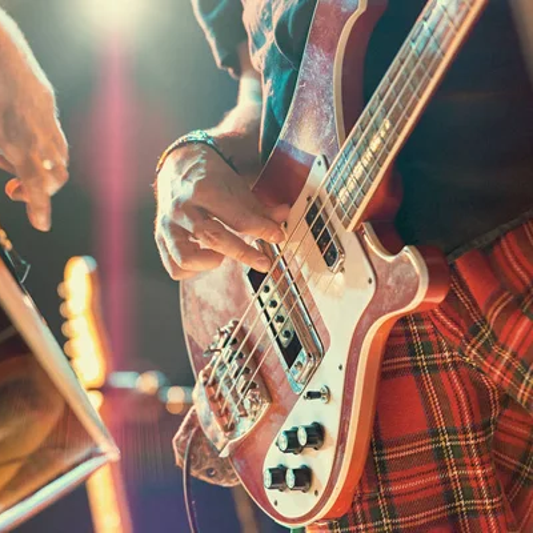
Q1. From this vantage point, how far off is the bass guitar pickup at (287, 319) in cm?
A1. About 76.4 cm

Q2. What is the maximum extent of the bass guitar pickup at (287, 319) in cm?
A2. About 11.2 cm

Q3. What's the distance to the bass guitar bridge from the camera position in cm?
A3. About 83.2 cm

Q4. So how far away from us is the beaded bracelet in this picture in cm?
A4. About 82.5 cm

